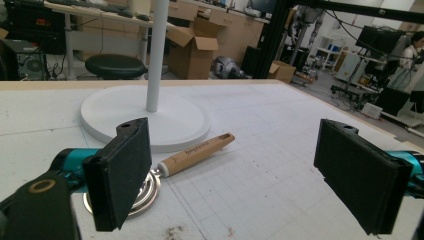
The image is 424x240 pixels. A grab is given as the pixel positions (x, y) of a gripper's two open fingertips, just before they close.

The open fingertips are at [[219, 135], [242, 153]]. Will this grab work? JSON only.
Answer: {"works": false, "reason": "off_balance"}

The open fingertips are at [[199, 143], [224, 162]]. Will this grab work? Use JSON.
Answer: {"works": true}

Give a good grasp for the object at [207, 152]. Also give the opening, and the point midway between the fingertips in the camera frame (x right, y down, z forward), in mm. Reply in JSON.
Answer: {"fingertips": [[188, 145], [213, 169]], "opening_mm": 56, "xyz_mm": [-16, 51, 296]}

